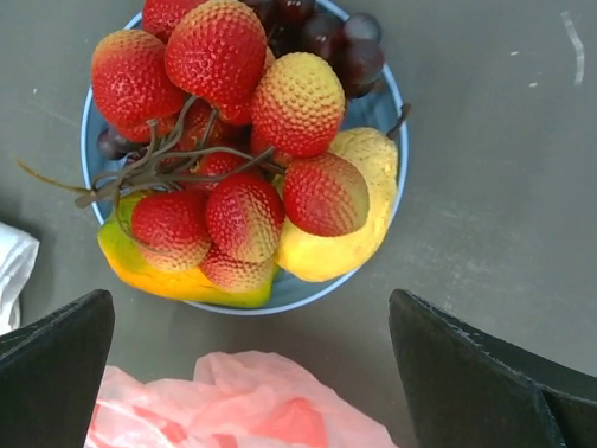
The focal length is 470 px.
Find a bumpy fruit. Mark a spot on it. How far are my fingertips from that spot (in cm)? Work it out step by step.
Where the fingertips would meet: at (250, 300), depth ≈ 14.9 cm
Bumpy fruit: at (300, 102), depth ≈ 17.1 cm
Forward = object depth − fingertip depth = 17.1 − 14.9 = 2.2 cm
Right of the fingertips ≈ 1.8 cm
Down from the fingertips ≈ -7.0 cm
Total distance = √(forward² + right² + down²) = √(2.2² + 1.8² + (-7.0)²) = 7.6 cm
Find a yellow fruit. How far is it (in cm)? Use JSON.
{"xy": [315, 257], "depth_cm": 23.8}
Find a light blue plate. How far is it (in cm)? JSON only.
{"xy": [378, 109], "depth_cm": 27.3}
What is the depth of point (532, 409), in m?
0.073
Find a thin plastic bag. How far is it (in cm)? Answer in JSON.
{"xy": [252, 440], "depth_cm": 21.6}
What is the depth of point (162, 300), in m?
0.338
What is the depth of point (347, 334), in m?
0.318
